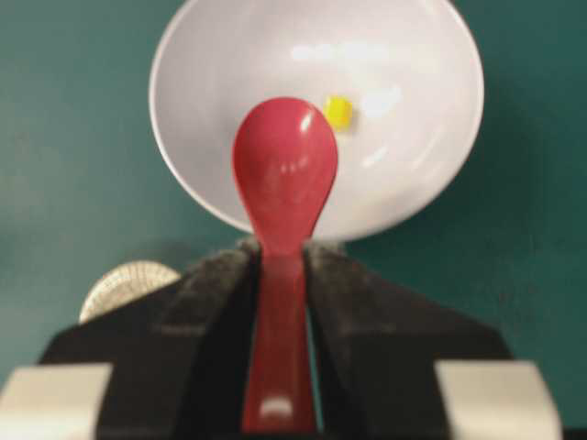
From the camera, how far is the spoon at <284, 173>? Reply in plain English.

From the look of it, the spoon at <284, 173> is 0.16 m from the camera.

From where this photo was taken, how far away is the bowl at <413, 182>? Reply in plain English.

The bowl at <413, 182> appears at a camera distance of 0.27 m.

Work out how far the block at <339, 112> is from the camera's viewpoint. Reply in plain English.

The range from the camera to the block at <339, 112> is 0.31 m.

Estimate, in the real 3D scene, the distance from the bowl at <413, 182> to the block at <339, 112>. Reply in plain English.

Taking depth into account, the bowl at <413, 182> and the block at <339, 112> are 0.06 m apart.

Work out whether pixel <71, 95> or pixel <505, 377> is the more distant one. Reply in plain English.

As for pixel <71, 95> and pixel <505, 377>, the farther away is pixel <71, 95>.

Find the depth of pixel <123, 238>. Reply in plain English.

Relative to the camera, pixel <123, 238> sits at a depth of 0.32 m.

